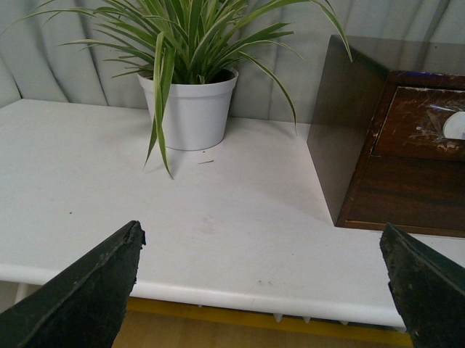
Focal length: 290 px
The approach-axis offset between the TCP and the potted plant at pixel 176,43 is 42.6cm.
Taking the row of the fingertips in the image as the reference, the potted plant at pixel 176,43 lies above it.
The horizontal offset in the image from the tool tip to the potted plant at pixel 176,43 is 9.7cm left.
